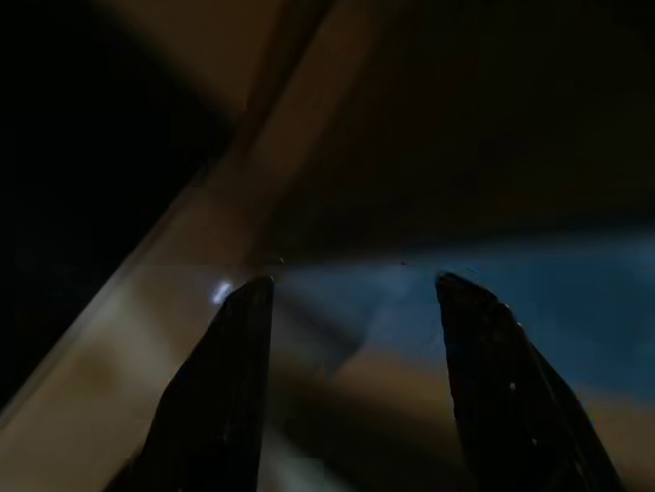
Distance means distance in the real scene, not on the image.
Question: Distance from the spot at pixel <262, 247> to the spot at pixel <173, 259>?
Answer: approximately 5.8 inches

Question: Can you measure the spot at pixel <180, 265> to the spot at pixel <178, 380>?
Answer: approximately 29.8 inches

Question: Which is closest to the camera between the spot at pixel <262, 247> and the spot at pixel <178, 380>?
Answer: the spot at pixel <178, 380>

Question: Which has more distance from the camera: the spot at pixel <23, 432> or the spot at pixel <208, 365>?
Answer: the spot at pixel <23, 432>

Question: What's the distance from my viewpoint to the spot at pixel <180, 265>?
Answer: approximately 31.7 inches

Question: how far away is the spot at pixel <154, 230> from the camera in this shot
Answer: approximately 31.3 inches

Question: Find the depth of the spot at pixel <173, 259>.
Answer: approximately 31.6 inches

